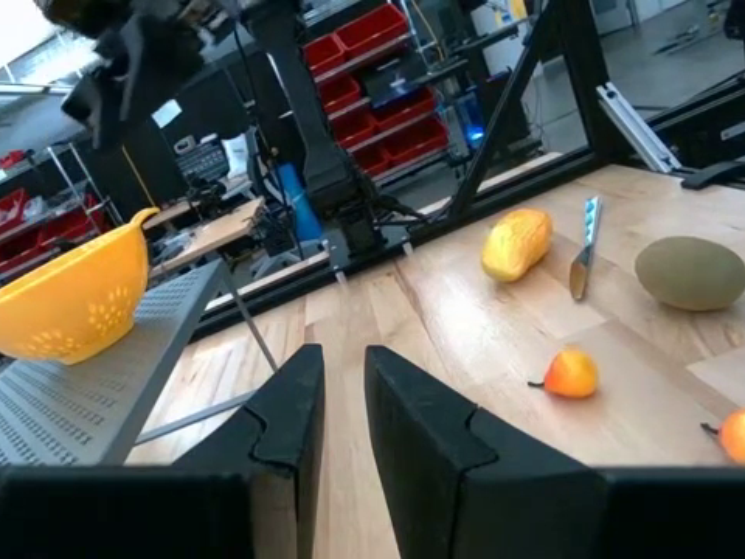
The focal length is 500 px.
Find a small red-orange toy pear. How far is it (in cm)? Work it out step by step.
Location: (570, 381)
Endpoints: (554, 393), (590, 359)
Size in the image = √((590 − 554)² + (393 − 359)²) = 50 px
True size ≈ 3.3 cm
Distance from the camera = focal length × true size ÷ size in the image = 500 × 3.3 ÷ 50 = 33.0 cm
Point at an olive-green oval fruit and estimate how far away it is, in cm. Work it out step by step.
Location: (691, 272)
Endpoints: (691, 238), (691, 309)
Size in the image = 309 − 238 = 71 px
True size ≈ 5.2 cm
Distance from the camera = focal length × true size ÷ size in the image = 500 × 5.2 ÷ 71 = 36.6 cm
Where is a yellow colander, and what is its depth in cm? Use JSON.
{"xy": [56, 315], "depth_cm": 34.1}
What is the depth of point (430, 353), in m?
0.471
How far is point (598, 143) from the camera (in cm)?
70.3
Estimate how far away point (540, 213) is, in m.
0.547
